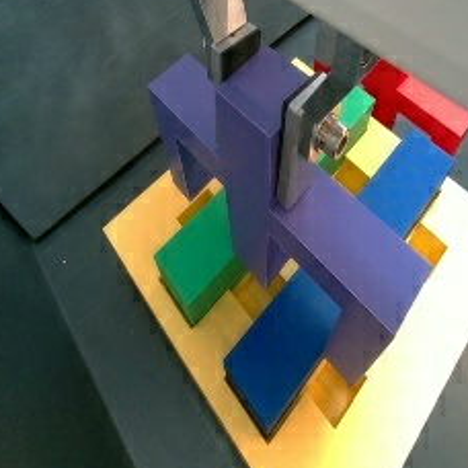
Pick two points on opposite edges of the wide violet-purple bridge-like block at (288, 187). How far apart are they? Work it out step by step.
Real span ≈ 15.4 cm
Edges: (181, 61), (401, 318)
Apparent span = √((401 - 181)² + (318 - 61)²) = 338 px
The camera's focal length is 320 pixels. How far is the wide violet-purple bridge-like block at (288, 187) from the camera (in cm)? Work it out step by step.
Depth = focal length × real span / apparent span = 320 × 15.4 / 338 = 14.6 cm
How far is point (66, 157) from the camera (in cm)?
31.5
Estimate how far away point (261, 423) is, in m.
0.18
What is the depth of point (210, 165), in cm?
16.9
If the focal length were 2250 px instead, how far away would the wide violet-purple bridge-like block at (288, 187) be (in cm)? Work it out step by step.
Depth = focal length × real span / apparent span = 2250 × 15.4 / 338 = 102.5 cm
